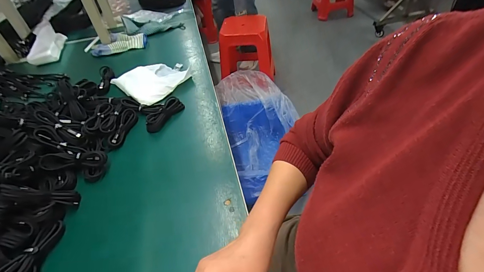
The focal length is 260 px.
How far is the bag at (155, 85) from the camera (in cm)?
74.9
